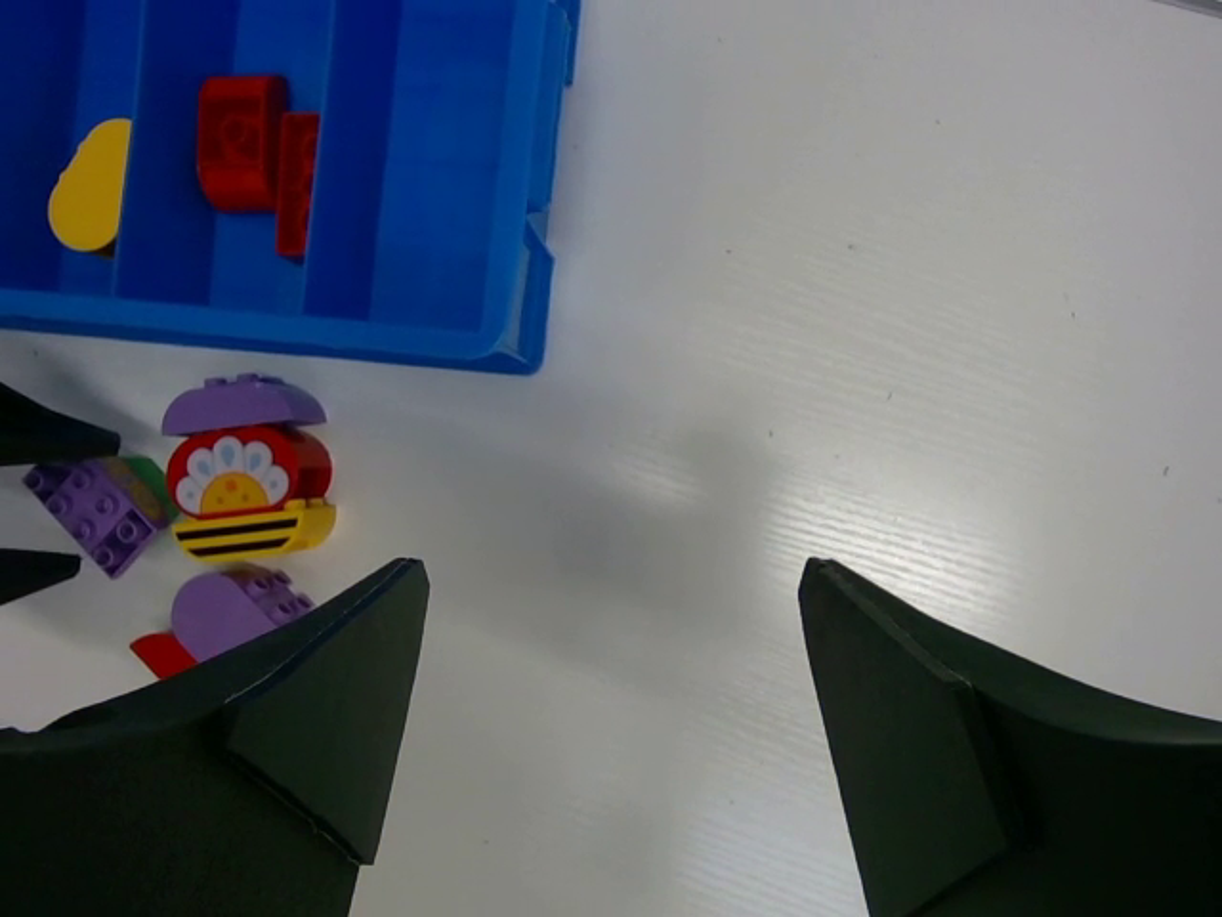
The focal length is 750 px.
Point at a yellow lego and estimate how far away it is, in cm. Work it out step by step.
Location: (298, 526)
Opposite edges: (182, 547), (335, 518)
Apparent size = √((335 − 182)² + (547 − 518)²) = 156 px
Physical size ≈ 6.6 cm
Depth = focal length × physical size ÷ apparent size = 750 × 6.6 ÷ 156 = 31.7 cm
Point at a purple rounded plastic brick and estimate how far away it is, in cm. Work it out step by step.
Location: (252, 400)
Opposite edges: (169, 408), (311, 397)
Apparent size = √((311 − 169)² + (408 − 397)²) = 142 px
Physical size ≈ 6.1 cm
Depth = focal length × physical size ÷ apparent size = 750 × 6.1 ÷ 142 = 32.2 cm
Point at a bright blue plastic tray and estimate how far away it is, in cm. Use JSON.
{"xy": [426, 268], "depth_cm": 35.0}
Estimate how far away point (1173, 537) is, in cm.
31.8
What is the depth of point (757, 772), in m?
0.334
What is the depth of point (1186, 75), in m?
0.319
